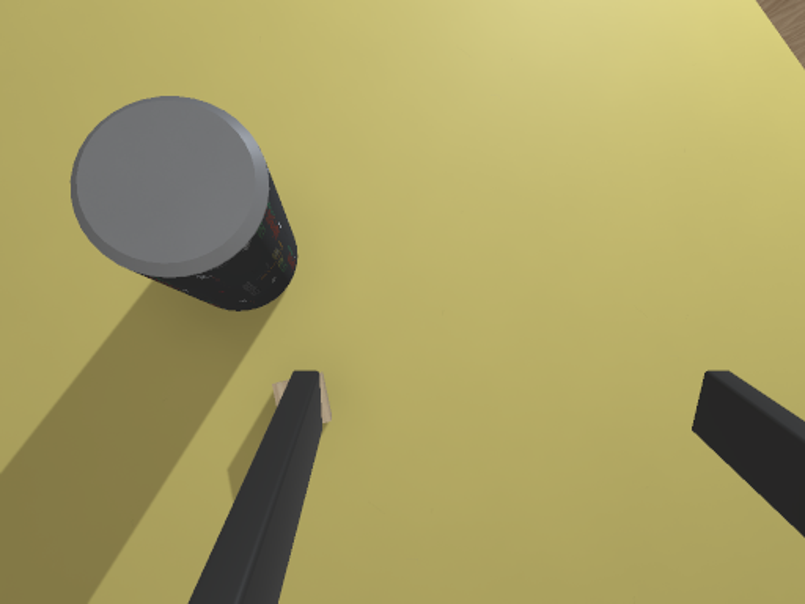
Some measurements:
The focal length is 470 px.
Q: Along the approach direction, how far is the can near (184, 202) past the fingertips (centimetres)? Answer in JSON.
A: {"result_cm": 4.9}
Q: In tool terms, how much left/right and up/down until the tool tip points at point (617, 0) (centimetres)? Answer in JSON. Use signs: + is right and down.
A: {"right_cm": 12.9, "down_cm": -16.7}
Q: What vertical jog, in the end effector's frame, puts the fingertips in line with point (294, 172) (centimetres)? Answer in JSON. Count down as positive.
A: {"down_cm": -5.2}
